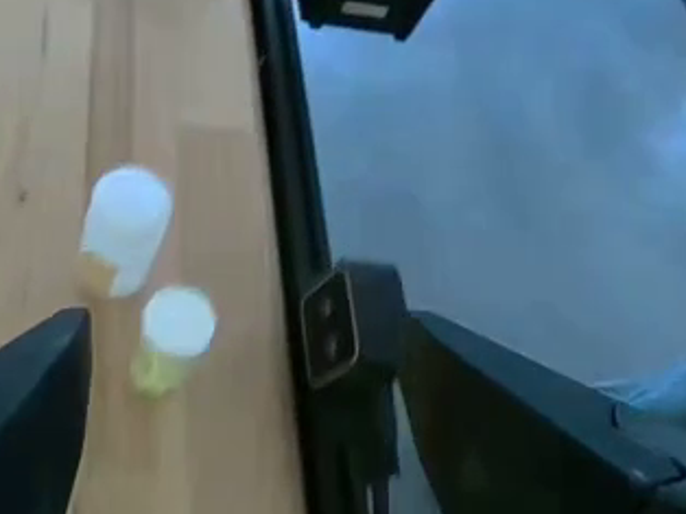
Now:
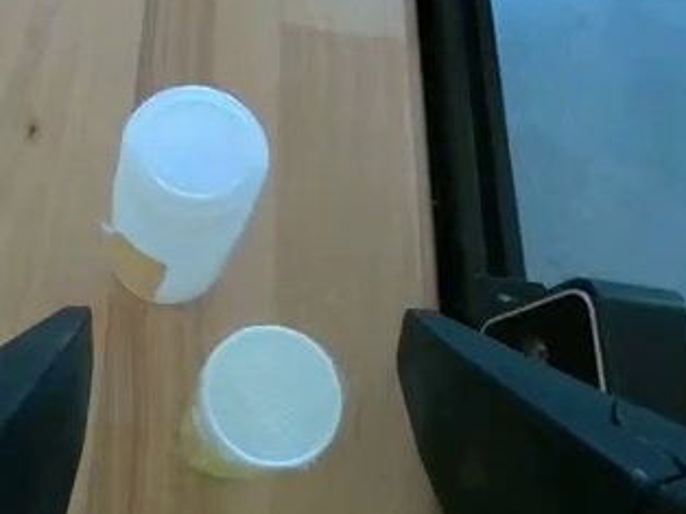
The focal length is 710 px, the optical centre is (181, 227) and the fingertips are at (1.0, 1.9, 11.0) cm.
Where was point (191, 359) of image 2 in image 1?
[133, 327]
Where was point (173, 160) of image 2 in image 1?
[118, 208]
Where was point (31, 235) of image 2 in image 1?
[27, 260]
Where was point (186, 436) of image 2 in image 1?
[133, 376]
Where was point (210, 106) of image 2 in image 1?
[137, 177]
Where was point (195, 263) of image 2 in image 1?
[134, 267]
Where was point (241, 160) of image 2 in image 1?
[156, 207]
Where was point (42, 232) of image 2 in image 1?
[34, 258]
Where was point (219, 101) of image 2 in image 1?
[143, 176]
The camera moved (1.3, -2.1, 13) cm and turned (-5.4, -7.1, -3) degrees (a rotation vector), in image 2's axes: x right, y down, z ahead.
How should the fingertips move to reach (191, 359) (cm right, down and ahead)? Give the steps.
Same point in image 1: (133, 327)
Lens distortion: small
Without the rotation = (133, 327) rotated by (5.4, 7.1, 3) degrees = (218, 259)
Parallax in y = 259 - 359 = -100 px
Pixels from centre = 259 - 227 = 32 px
Depth = (focal length × move down - pixels from centre × move ahead) / parallax = (710 × (-2.1) - 32 × 13) / (-100) = (-1491 - 416) / (-100) = -1907 / (-100) = 19.1 cm
Right of the camera = (x - centre x) × depth / focal length = (191 - 181) × 19.1 / 710 = 0.3 cm
Down from the camera = (y - centre y) × depth / focal length = (359 - 227) × 19.1 / 710 = 3.6 cm
Offset = (right, down, depth) - fingertips = (0.3, 3.6, 19.1) - (1.0, 1.9, 11.0) = (-0.7, 1.7, 8.1) cm
Between the fingers? no
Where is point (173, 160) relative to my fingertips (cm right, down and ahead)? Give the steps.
Same point in image 1: (118, 208)
Lens distortion: small
Without the rotation = (118, 208) rotated by (5.4, 7.1, 3) degrees = (209, 140)
Parallax in x = 209 - 173 = 36 px
Pixels from centre = 209 - 181 = 28 px
Depth = (focal length × move right - pixels from centre × move ahead) / parallax = (710 × 1.3 - 28 × 13) / 36 = (923 - 364) / 36 = 559 / 36 = 15.5 cm
Right of the camera = (x - centre x) × depth / focal length = (173 - 181) × 15.5 / 710 = -0.2 cm
Down from the camera = (y - centre y) × depth / focal length = (160 - 227) × 15.5 / 710 = -1.5 cm
Offset = (right, down, depth) - fingertips = (-0.2, -1.5, 15.5) - (1.0, 1.9, 11.0) = (-1.2, -3.4, 4.5) cm
Between the fingers? no
